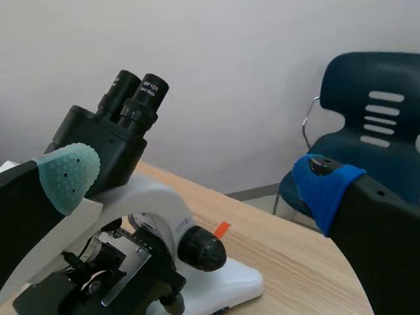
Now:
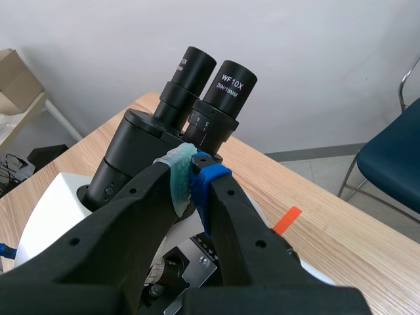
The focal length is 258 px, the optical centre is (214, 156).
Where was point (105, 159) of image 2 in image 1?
[53, 142]
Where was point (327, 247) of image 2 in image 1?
[253, 250]
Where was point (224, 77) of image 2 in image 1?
[145, 83]
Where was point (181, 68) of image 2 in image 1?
[115, 84]
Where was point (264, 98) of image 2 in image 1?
[196, 145]
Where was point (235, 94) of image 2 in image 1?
[153, 94]
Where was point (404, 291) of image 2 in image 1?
[313, 271]
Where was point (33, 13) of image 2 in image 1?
out of view
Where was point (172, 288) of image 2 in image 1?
[109, 280]
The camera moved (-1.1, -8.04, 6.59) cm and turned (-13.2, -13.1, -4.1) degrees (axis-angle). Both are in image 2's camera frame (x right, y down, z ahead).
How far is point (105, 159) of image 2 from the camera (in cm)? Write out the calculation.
In image 1: (53, 142)
Lens distortion: small
Without the rotation = (53, 142) rotated by (13.2, 13.1, 4.1) degrees = (124, 76)
Shift in y = 76 − 159 = -83 px
Pixels from centre = 76 − 156 = -80 px
Depth = (focal length × move down − pixels from centre × move ahead) / shift = (258 × (-8.04) − (-80) × 6.59) / (-83) = (-2074.32 − (-527.2)) / (-83) = -1547.12 / (-83) = 18.6 cm
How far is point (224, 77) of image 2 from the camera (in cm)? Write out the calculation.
In image 1: (145, 83)
Lens distortion: small
Without the rotation = (145, 83) rotated by (13.2, 13.1, 4.1) degrees = (210, 14)
Shift in y = 14 − 77 = -63 px
Pixels from centre = 14 − 156 = -142 px
Depth = (focal length × move down − pixels from centre × move ahead) / shift = (258 × (-8.04) − (-142) × 6.59) / (-63) = (-2074.32 − (-935.78)) / (-63) = -1138.54 / (-63) = 18.1 cm
